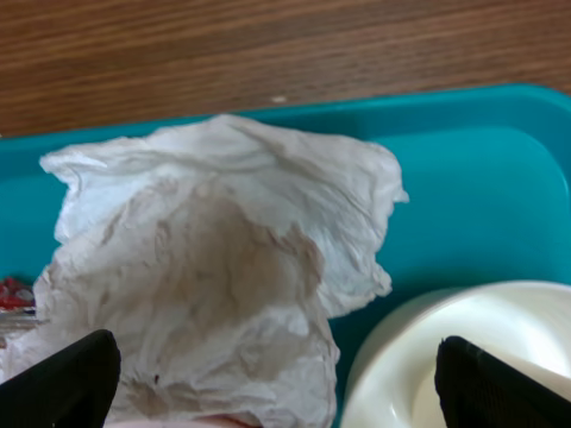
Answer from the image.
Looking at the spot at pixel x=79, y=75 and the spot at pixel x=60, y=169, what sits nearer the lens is the spot at pixel x=60, y=169.
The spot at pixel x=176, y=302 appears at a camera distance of 13.1 centimeters.
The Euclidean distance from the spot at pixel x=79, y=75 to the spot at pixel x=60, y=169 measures 5.1 centimeters.
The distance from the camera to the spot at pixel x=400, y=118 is 15.8 centimeters.
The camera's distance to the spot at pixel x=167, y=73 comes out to 17.0 centimeters.
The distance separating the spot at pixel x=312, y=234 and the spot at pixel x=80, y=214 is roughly 9.5 centimeters.
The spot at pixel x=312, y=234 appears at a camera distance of 15.4 centimeters.
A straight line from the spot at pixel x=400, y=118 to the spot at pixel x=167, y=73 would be 10.3 centimeters long.
